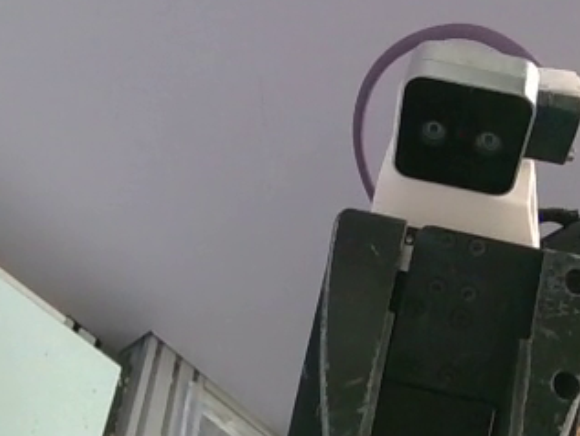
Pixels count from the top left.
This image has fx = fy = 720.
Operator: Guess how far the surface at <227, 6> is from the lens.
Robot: I'd say 24in.
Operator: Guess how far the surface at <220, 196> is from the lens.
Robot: I'd say 28in.
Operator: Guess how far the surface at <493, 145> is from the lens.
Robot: I'd say 9in.
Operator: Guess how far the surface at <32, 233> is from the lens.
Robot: I'd say 28in.
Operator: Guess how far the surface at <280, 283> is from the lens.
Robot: I'd say 30in.
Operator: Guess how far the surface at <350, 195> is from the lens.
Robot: I'd say 28in.
